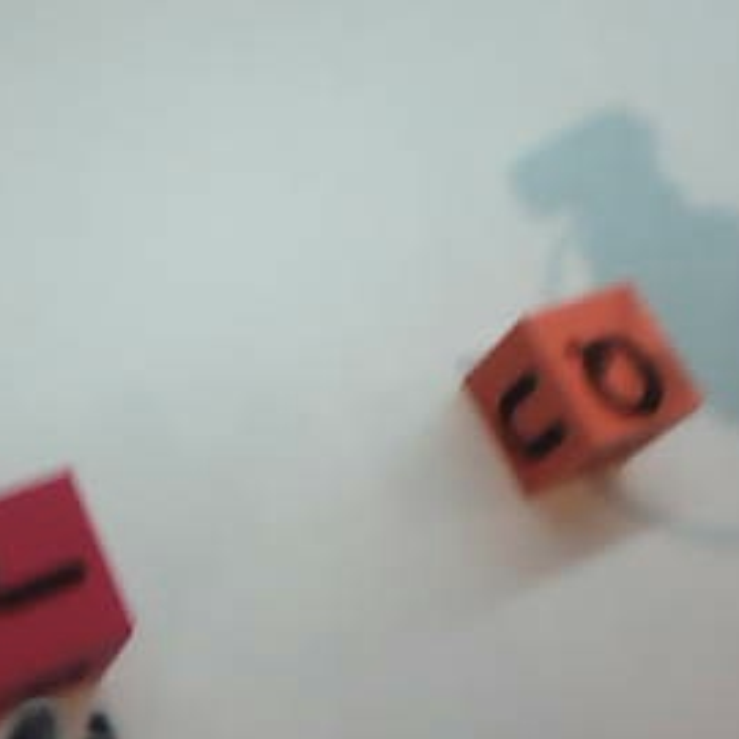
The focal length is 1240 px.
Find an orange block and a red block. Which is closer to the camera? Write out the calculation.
Orange block: at (584, 381), depth ~ 44.4 cm
Red block: at (12, 608), depth ~ 35.0 cm
Compare the depths: 35.0 < 44.4
Closer: red block
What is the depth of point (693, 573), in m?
0.473
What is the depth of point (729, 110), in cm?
61.9
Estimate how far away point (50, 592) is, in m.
0.355
